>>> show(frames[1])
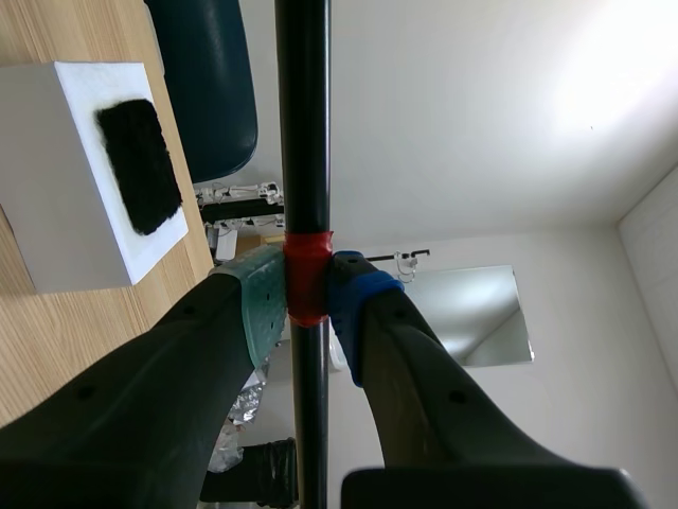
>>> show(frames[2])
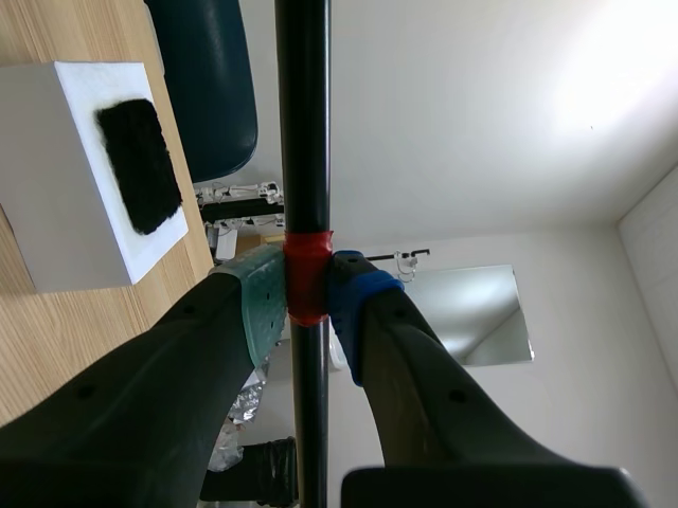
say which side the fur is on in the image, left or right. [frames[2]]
left
